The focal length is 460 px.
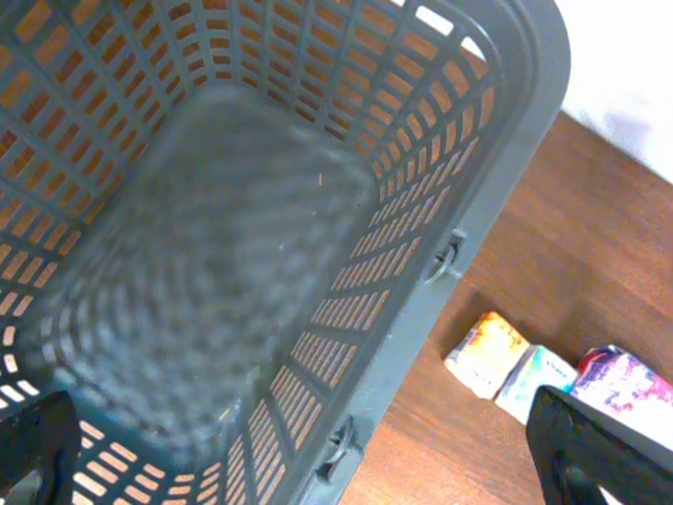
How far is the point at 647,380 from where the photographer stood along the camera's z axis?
462mm

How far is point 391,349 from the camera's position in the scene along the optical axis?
0.222m

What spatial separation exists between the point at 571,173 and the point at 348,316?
39.5 centimetres

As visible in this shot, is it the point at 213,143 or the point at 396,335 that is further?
the point at 213,143

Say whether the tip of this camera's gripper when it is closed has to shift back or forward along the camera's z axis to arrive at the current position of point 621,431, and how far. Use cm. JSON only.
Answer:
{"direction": "back", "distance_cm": 1.8}

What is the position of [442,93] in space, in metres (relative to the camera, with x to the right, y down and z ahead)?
(0.076, -0.115, 0.334)

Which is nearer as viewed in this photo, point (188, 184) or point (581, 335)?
point (188, 184)

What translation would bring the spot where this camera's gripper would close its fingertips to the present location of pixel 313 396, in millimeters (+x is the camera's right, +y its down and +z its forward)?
(-7, 53, 180)

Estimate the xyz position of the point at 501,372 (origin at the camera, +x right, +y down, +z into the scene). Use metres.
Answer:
(0.169, 0.124, 0.482)

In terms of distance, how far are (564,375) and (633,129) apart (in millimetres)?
299

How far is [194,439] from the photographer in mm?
427

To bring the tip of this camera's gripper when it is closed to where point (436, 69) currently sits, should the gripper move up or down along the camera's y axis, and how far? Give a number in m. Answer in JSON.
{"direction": "up", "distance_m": 0.159}

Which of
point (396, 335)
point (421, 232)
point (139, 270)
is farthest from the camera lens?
point (139, 270)

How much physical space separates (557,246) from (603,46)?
8.40 inches

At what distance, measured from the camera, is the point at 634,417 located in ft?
1.482

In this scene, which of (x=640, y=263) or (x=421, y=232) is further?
(x=640, y=263)

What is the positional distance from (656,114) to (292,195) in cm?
40.7

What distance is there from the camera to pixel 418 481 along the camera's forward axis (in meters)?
0.472

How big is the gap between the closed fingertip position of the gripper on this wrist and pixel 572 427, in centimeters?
5.0

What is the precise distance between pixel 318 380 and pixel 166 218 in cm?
26.2

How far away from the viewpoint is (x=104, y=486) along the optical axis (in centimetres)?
34.6

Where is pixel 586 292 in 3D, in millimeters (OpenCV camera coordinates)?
(286, 46, 539)

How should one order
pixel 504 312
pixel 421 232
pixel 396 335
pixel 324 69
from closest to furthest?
pixel 396 335
pixel 421 232
pixel 324 69
pixel 504 312

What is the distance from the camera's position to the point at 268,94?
470mm

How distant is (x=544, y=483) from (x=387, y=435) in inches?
16.19

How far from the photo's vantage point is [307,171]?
48.0 centimetres

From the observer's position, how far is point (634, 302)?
54.5 centimetres
